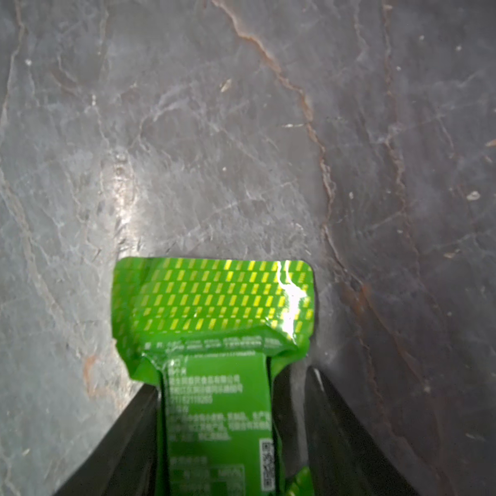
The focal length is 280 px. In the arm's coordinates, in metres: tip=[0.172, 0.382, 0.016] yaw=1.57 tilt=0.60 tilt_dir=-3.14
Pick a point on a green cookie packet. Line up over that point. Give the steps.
Green cookie packet: at (213, 323)
Where the gripper would land: (235, 398)
Gap right in the picture ≈ -0.007 m
Gap up in the picture ≈ 0.025 m
Picture right, in the arm's axes = (cos(yaw), sin(yaw)) = (cos(1.57), sin(1.57)) = (0.001, 1.000)
Picture up, in the arm's axes = (-sin(yaw), cos(yaw)) = (-1.000, 0.001)
Move = gap right * picture right + gap up * picture up = -0.007 * (0.001, 1.000) + 0.025 * (-1.000, 0.001) = (-0.025, -0.007) m
New position = tip + move = (0.172, 0.382) + (-0.025, -0.007) = (0.147, 0.375) m
Distance to move = sqrt((-0.025)^2 + (-0.007)^2) = 0.026 m
Lined up before moving (within 0.02 m)? 0.026 >= 0.02, so no
